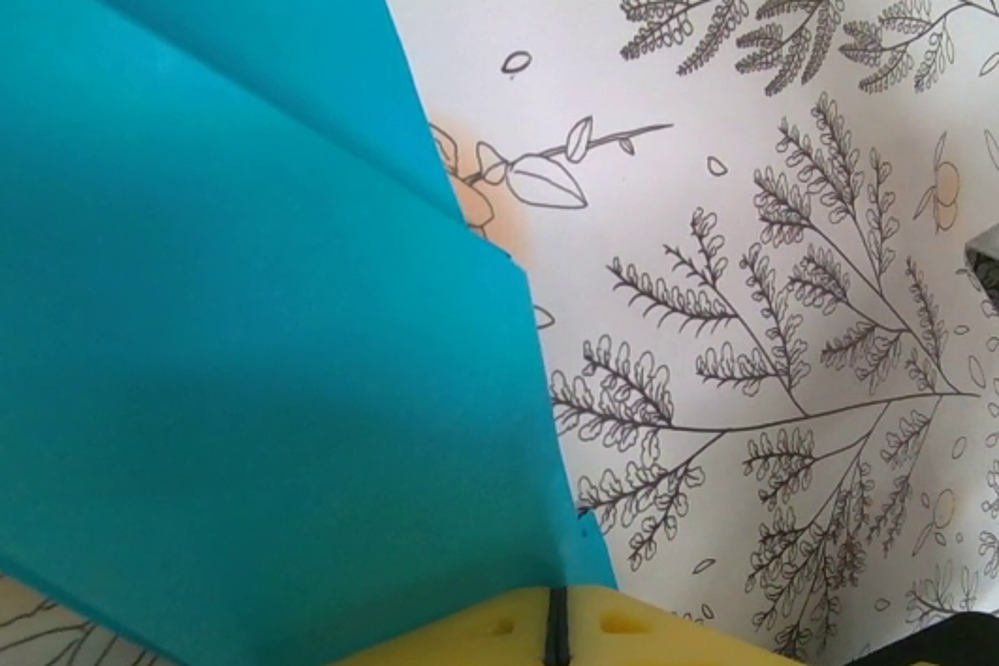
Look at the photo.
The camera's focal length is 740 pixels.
Q: How much distance separates the camera from the teal paper sheet at (x=245, y=422)? [metres] Answer in JSON.
A: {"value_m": 0.068}
Q: Please report the left/right offset of the teal paper sheet at (x=245, y=422) from the gripper. [metres] Answer in JSON. Positive means right.
A: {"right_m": -0.029}
Q: Am I supposed to move up or down in my camera frame to point at the teal paper sheet at (x=245, y=422)? Answer in JSON.
A: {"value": "up"}
